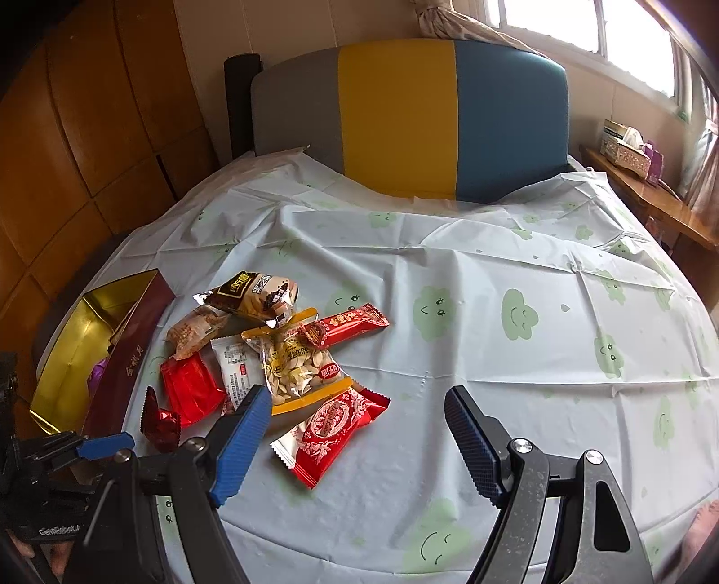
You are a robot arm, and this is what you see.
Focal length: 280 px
* **farther from camera (the red-and-white packet at pixel <330, 429> vs the seed packet at pixel <295, 364>):** The seed packet.
* **farther of pixel <203, 356> and pixel <535, 107>:** Pixel <535, 107>.
* **farthest of pixel <335, 256> and pixel <544, 321>:** Pixel <335, 256>.
* **deeper object, pixel <381, 512> vs pixel <403, 303>:** Pixel <403, 303>.
* **depth at pixel <216, 303>:** 270mm.
* **measured distance the red-and-white packet at pixel <330, 429> to the seed packet at pixel <295, 364>:** 65mm.
